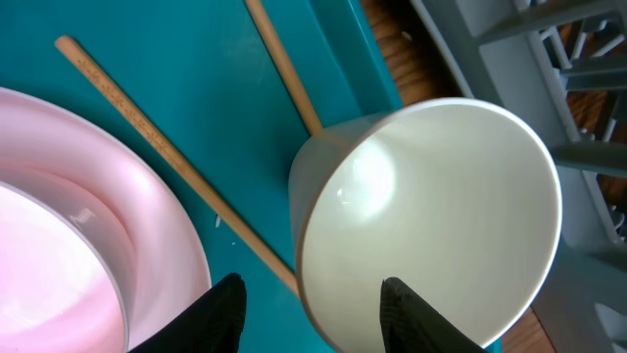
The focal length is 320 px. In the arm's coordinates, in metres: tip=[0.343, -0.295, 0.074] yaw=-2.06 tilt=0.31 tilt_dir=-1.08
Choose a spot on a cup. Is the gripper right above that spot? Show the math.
Cup: pixel (423, 236)
Going straight down, the gripper lands at: (288, 212)
Error right in the image ≈ 0.056 m
Error up in the image ≈ -0.001 m
Image right, in the arm's axes = (cos(yaw), sin(yaw)) = (cos(-2.06), sin(-2.06)) = (-0.470, -0.883)
Image up, in the arm's axes = (-sin(yaw), cos(yaw)) = (0.883, -0.470)
Move = error right × image right + error up × image up = 0.056 × (-0.470, -0.883) + (-0.001) × (0.883, -0.470) = (-0.027, -0.049) m
Target = tip + move = (0.343, -0.295) + (-0.027, -0.049) = (0.316, -0.344) m
Distance to move = √((-0.027)² + (-0.049)²) = 0.056 m
Lined up (within 0.02 m)? 0.056 ≥ 0.02, so no
